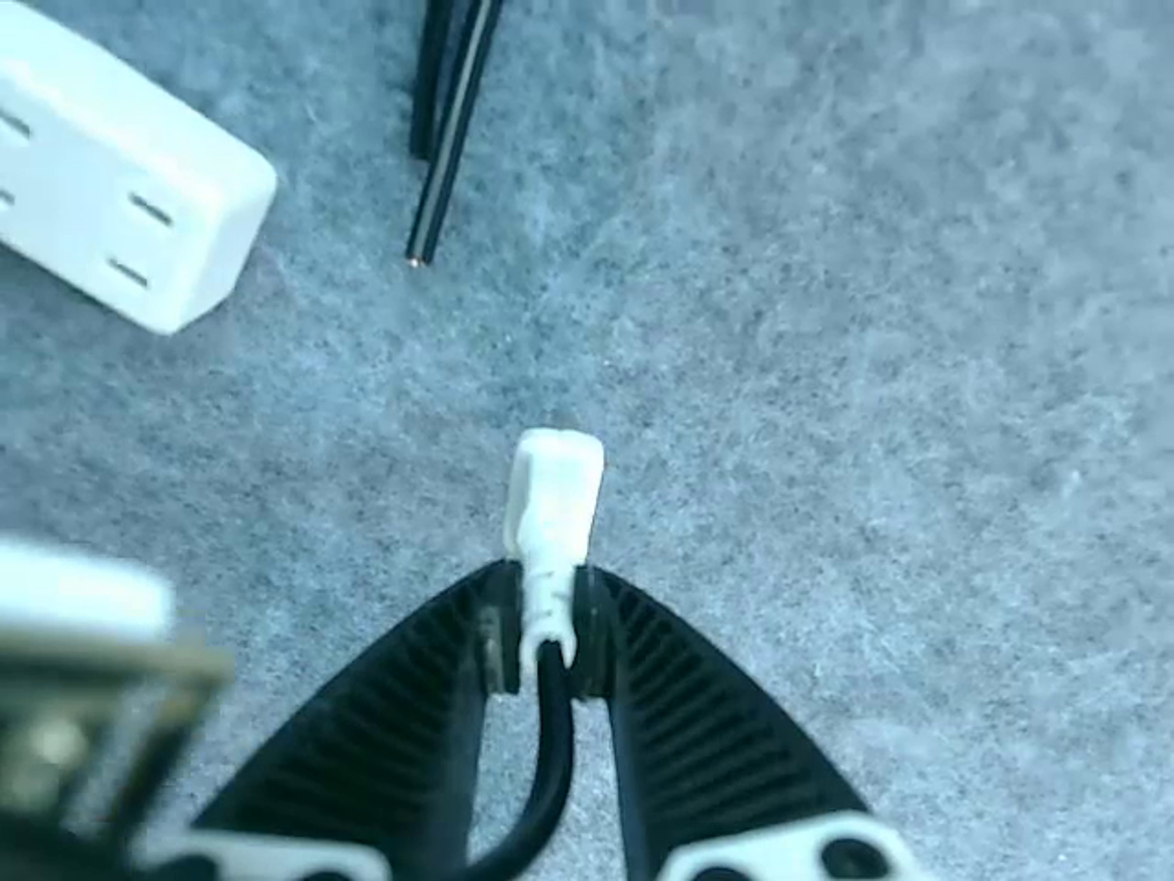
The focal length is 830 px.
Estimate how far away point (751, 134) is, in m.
0.141
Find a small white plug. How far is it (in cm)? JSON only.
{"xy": [553, 505], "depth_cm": 13.9}
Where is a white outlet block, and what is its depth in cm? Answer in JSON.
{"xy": [110, 184], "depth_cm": 12.2}
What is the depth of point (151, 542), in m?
0.166
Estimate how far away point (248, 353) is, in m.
0.153
